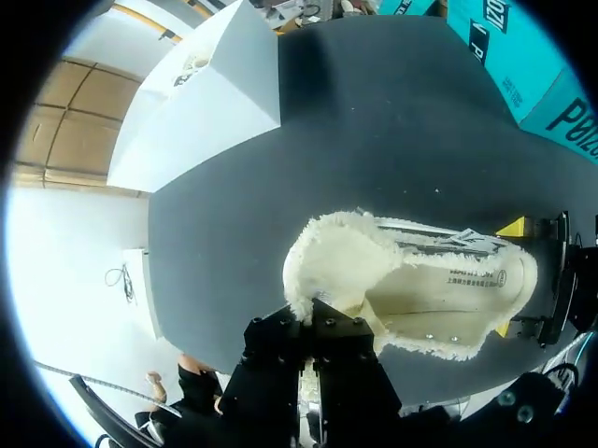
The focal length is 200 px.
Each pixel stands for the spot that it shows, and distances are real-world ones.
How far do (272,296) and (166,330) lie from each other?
37.1 cm

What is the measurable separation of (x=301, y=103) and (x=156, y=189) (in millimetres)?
370

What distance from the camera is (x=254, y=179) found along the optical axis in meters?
0.255

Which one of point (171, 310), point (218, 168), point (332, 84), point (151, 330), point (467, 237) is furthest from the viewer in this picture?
point (151, 330)

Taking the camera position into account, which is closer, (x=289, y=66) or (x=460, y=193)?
(x=460, y=193)

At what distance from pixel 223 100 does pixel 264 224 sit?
0.517 ft

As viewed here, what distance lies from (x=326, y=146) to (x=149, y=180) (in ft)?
1.162

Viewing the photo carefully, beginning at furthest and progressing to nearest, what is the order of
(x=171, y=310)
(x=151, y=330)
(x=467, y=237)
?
(x=151, y=330) > (x=171, y=310) > (x=467, y=237)

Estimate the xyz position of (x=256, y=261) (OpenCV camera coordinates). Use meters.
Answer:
(-0.064, 0.041, 0.248)

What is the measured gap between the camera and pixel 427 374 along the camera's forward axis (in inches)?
6.12

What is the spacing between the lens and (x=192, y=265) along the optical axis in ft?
0.995

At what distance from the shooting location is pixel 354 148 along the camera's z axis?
0.675 feet

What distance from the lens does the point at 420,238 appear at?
0.558 ft

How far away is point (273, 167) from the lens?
24.5cm

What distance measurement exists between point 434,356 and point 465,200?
179 mm

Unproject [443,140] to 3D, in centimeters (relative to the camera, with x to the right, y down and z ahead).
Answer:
(15.5, -10.1, 16.5)

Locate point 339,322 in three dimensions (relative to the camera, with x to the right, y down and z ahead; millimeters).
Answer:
(16, 43, 84)

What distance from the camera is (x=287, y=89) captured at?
24.5 centimetres

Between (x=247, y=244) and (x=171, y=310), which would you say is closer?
(x=247, y=244)

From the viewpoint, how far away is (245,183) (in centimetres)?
26.1

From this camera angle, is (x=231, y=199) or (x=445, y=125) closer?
(x=445, y=125)

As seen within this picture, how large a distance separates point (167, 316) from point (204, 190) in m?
0.317

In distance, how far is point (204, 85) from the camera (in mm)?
129
